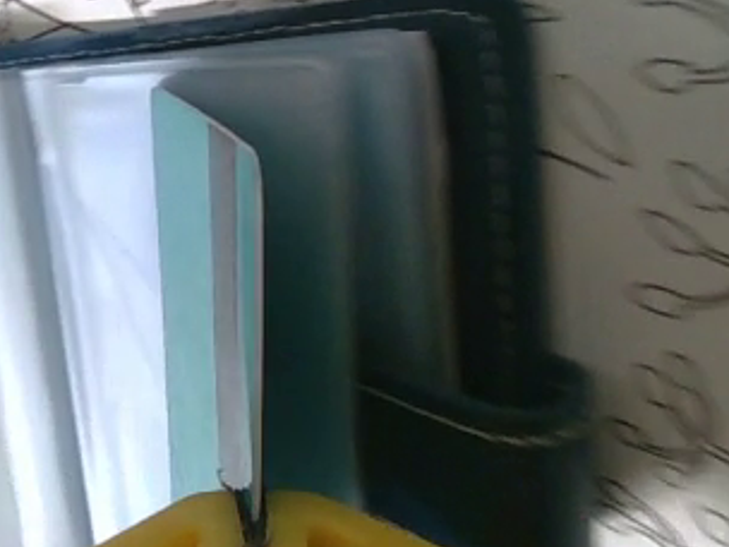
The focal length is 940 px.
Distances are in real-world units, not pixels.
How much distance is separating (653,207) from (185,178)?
5.2cm

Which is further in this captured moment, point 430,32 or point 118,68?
point 118,68

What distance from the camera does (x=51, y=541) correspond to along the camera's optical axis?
0.159 metres

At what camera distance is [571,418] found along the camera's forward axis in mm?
104

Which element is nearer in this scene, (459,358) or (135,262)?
(459,358)

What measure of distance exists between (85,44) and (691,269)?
0.291 feet

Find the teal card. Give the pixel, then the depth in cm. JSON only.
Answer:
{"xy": [207, 305], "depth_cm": 11.0}

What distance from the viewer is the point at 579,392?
0.108 metres

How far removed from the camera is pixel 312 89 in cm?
10.2

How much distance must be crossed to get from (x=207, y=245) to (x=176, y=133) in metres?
0.015

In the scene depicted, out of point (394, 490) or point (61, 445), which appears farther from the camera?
point (61, 445)

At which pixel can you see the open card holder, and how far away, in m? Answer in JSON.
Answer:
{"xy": [480, 209], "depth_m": 0.103}

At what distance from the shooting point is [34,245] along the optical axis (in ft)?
0.470

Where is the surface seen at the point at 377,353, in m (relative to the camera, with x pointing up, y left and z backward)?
(-0.009, -0.001, -0.107)

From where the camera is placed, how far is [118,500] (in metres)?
0.147

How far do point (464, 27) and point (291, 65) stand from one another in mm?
19

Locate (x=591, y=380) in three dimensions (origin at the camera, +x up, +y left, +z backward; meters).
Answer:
(-0.011, -0.024, -0.108)

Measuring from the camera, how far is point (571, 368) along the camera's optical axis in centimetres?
10.9

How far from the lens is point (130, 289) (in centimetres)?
13.2
